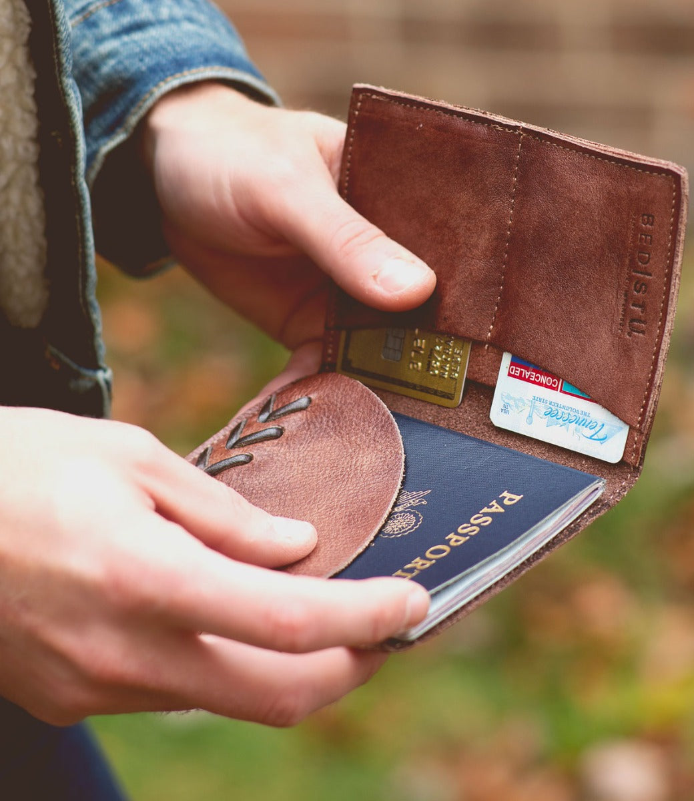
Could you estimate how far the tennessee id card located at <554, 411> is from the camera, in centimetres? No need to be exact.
50

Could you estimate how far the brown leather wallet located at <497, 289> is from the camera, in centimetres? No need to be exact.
51

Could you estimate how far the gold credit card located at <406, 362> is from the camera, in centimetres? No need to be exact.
54

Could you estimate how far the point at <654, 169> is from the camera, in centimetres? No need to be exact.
47

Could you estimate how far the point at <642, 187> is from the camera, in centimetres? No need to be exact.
47

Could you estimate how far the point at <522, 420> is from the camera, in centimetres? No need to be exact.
51

